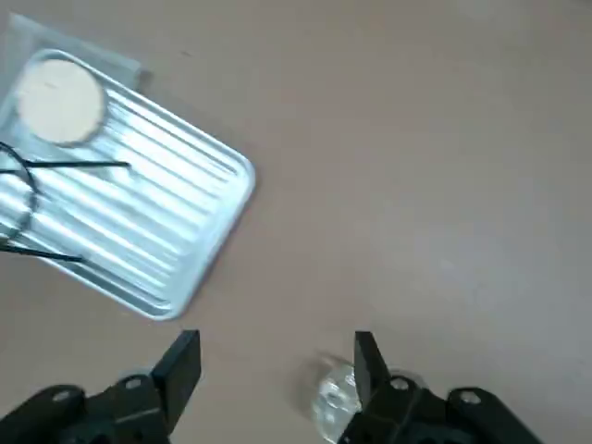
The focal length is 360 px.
**Question:** Which way is the tray seen at x=140, y=240 from the fingertips, left or right, and how far in cm?
**Answer:** left: 16.4

**Question:** Side offset from my fingertips to the tripod seen at x=78, y=165 in cm?
**Answer:** left: 22.7

**Question:** How far is the tray seen at x=140, y=240 in front of your fingers, counting only the direction they point in cm? Digits only.
**Answer:** 22.7

**Question:** In gripper-forward terms, how far away is the tripod seen at x=78, y=165 from the tips in cm? Digits only.
**Answer:** 22.9

